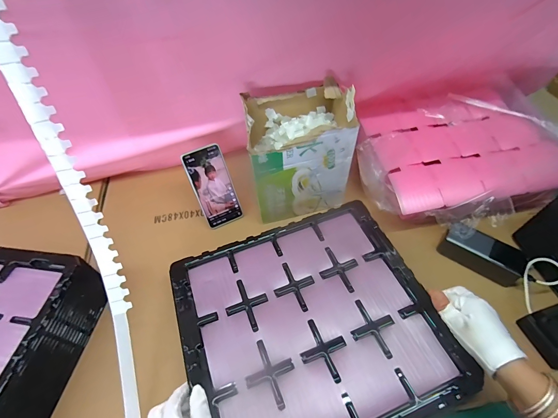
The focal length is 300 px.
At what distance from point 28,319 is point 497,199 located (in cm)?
81.0

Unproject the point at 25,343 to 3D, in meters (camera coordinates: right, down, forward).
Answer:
(-0.352, 0.187, 0.417)

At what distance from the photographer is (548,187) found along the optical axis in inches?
23.72

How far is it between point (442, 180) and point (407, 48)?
12.95 inches

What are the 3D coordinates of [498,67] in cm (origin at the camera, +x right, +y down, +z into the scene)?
(53.7, -34.6, 73.3)

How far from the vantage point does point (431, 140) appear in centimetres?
64.7

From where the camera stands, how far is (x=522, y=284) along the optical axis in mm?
538

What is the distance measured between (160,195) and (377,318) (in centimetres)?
53.6

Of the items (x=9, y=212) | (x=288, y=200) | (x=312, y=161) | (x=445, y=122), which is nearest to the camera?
(x=312, y=161)

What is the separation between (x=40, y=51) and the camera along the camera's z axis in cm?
49.0

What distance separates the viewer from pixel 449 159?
61.2 cm

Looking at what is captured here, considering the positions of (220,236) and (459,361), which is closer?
(459,361)

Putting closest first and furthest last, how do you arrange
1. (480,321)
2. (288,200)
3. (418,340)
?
(480,321) < (418,340) < (288,200)

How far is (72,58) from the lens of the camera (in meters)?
0.526

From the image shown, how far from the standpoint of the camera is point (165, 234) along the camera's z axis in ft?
2.128

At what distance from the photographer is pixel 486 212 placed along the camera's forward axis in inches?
21.65

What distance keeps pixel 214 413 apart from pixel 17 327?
313 mm

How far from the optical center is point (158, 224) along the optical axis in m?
0.664

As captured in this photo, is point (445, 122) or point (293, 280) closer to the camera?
point (293, 280)

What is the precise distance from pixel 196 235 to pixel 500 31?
806 millimetres

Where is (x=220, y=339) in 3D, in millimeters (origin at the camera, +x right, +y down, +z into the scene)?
(-88, 197, 451)

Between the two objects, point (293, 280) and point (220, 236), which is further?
point (220, 236)

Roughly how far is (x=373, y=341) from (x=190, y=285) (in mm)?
305
